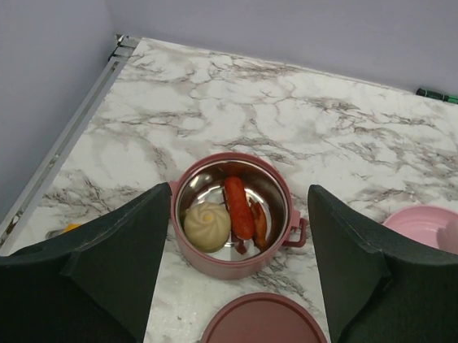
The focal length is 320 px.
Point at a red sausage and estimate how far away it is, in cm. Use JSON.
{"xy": [242, 220], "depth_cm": 39.4}
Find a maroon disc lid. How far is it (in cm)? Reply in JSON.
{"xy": [263, 318], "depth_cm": 36.5}
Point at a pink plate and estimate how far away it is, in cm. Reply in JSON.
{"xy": [419, 223], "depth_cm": 45.6}
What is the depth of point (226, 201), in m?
0.439
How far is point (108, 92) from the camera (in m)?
0.553
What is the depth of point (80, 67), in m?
0.544
